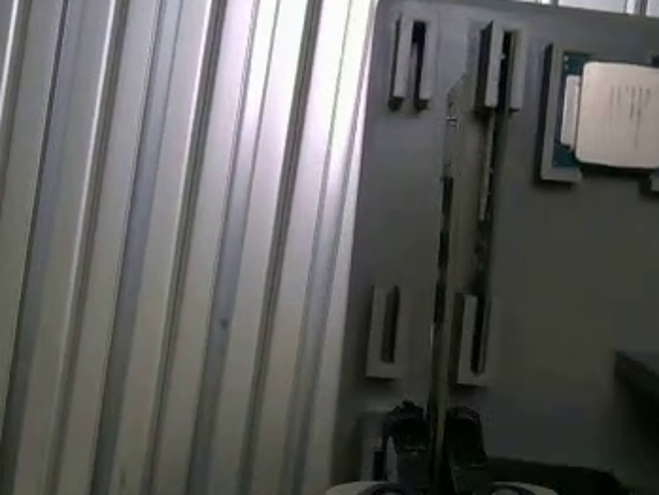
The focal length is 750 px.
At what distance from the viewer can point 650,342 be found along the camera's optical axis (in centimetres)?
31.3

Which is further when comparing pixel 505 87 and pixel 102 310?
pixel 102 310

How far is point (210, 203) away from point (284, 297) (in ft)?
0.165

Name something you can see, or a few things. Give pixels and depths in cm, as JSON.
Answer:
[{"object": "ram", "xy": [471, 212], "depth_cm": 30.9}, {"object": "processor chip", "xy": [622, 118], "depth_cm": 29.4}, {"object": "grey holder", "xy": [599, 269], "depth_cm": 31.1}]

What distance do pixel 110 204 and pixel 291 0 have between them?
0.114 m

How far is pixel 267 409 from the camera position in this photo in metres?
0.320

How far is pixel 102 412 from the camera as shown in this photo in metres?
0.319

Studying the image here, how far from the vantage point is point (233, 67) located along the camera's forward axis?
31.2cm

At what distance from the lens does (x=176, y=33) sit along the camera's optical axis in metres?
0.312

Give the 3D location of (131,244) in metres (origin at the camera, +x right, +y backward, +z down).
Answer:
(-0.083, -0.316, -0.001)

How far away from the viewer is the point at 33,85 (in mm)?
312

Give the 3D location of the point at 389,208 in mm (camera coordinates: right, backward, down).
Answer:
(25, -310, -16)

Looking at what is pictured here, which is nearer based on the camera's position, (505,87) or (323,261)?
(505,87)

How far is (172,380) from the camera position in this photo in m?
0.318

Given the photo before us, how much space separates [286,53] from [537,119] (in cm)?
10.9

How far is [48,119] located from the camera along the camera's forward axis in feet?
1.027

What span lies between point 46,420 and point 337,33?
0.665 feet

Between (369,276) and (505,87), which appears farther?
(369,276)
